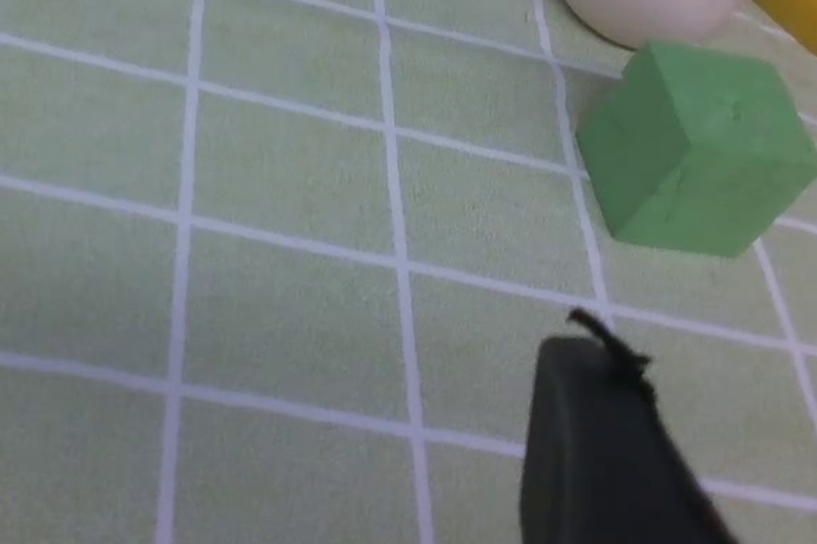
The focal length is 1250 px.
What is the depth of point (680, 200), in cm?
28.6
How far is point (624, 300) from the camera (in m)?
0.284
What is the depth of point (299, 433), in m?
0.234
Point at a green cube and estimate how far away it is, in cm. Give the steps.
Location: (699, 153)
Edge pixels: (610, 231), (773, 68)
Apparent size = sqrt((773 - 610)^2 + (231 - 68)^2) = 231 px
Actual size ≈ 5.5 cm
Depth = focal length * actual size / apparent size = 1250 * 5.5 / 231 = 29.8 cm
